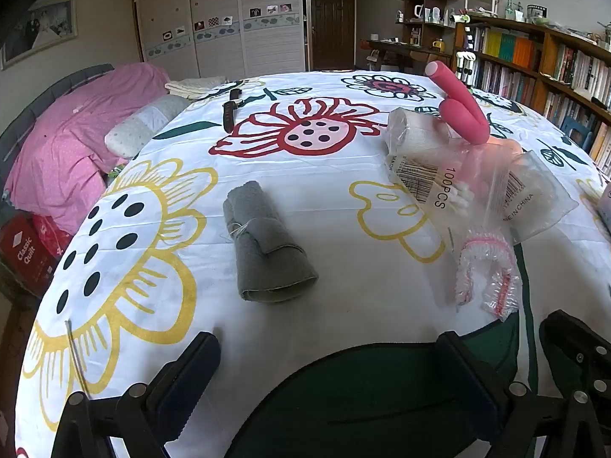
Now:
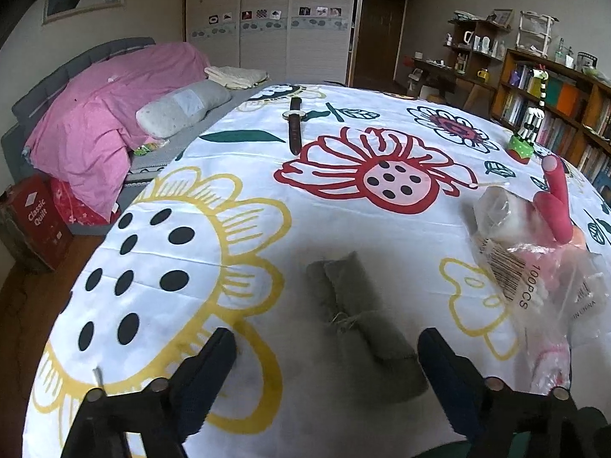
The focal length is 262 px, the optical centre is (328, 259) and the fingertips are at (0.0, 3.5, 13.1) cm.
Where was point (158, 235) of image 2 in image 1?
[117, 214]
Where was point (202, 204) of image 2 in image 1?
[150, 184]
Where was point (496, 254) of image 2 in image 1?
[405, 166]
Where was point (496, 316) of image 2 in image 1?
[414, 222]
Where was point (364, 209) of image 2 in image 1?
[281, 159]
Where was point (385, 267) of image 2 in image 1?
[297, 197]
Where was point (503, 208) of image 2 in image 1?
[401, 122]
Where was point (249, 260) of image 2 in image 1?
[182, 213]
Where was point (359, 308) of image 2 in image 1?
[250, 217]
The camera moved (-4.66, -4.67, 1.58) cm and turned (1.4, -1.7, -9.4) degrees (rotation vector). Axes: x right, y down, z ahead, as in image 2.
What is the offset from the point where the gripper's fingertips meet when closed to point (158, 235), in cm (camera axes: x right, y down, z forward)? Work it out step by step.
Match in image 1: (117, 214)
Lens distortion: too large to triangulate
Depth by eye ≈ 16.2 cm
Right of the camera ≈ -12.5 cm
Down from the camera ≈ -1.7 cm
Offset = (right, down, depth) - fingertips = (-12.5, -1.7, 16.2) - (0.0, 3.5, 13.1) = (-12.5, -5.2, 3.1) cm
If I closed now, would that point be between the fingertips? no
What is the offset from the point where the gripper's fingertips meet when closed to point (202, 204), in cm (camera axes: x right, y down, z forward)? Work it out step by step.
Match in image 1: (150, 184)
Lens distortion: too large to triangulate
Depth by eye ≈ 18.6 cm
Right of the camera ≈ -9.9 cm
Down from the camera ≈ -4.3 cm
Offset = (right, down, depth) - fingertips = (-9.9, -4.3, 18.6) - (0.0, 3.5, 13.1) = (-9.9, -7.8, 5.5) cm
If I closed now, would that point be between the fingertips? no
